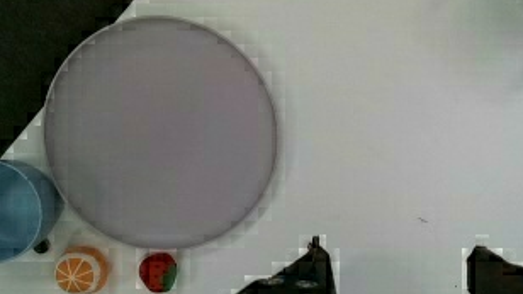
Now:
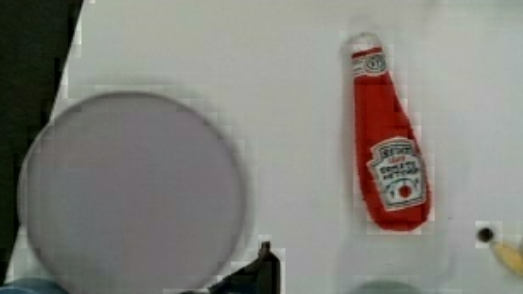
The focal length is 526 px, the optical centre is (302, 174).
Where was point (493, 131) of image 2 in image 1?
[411, 148]
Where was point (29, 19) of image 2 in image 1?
out of view
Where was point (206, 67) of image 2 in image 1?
out of view
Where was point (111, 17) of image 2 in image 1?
out of view
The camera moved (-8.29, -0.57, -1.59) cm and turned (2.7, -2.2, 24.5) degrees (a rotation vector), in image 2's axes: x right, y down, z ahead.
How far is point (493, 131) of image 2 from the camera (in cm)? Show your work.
In image 1: (411, 148)
Lens distortion: small
Corrected for the turn = (411, 148) rotated by (-2.7, 2.2, -24.5) degrees = (416, 125)
Parallax in x = 416 - 493 = -77 px
Pixels from centre = 416 - 302 = 114 px
Depth = (focal length * move right - pixels from centre * move ahead) / parallax = (526 * (-8.29) - 114 * (-1.59)) / (-77) = (-4360.54 - (-181.26)) / (-77) = -4179.28 / (-77) = 54.3 cm
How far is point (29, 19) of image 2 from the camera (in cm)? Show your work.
In image 1: out of view, so can't triangulate
Estimated depth: about 116.6 cm
